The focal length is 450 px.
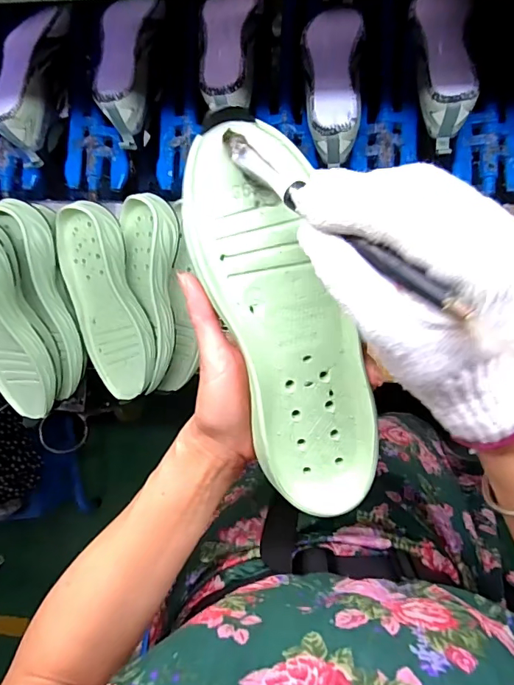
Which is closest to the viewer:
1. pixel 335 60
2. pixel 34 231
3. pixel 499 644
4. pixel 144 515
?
pixel 499 644

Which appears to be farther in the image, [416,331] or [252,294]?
[252,294]

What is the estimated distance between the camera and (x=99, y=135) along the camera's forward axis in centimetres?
66.5

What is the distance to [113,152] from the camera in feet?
2.214

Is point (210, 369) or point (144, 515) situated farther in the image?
point (144, 515)

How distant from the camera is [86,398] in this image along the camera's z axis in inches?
26.76

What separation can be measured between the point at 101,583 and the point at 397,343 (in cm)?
25.6

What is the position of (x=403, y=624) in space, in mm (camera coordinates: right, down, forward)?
(73, 139, 225)

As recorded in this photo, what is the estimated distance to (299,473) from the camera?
29.9 cm

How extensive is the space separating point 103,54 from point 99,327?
365mm

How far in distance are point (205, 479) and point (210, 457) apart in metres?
0.017

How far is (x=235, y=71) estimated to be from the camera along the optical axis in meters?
0.563

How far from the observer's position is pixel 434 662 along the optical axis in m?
0.201

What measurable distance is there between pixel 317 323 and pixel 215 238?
83mm

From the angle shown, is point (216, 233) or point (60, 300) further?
point (60, 300)

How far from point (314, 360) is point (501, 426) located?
111 millimetres

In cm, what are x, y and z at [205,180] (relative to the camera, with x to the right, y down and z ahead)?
(-2.9, -9.4, 26.2)

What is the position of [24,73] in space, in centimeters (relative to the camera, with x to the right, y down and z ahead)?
(-30.8, -35.7, 60.3)

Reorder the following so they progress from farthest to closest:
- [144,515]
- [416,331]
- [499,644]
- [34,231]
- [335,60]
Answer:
[335,60] → [34,231] → [144,515] → [499,644] → [416,331]

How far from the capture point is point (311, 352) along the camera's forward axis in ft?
0.952

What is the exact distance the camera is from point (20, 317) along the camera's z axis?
504 mm

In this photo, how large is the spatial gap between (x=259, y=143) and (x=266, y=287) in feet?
0.273

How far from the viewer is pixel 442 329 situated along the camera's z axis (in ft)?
0.644
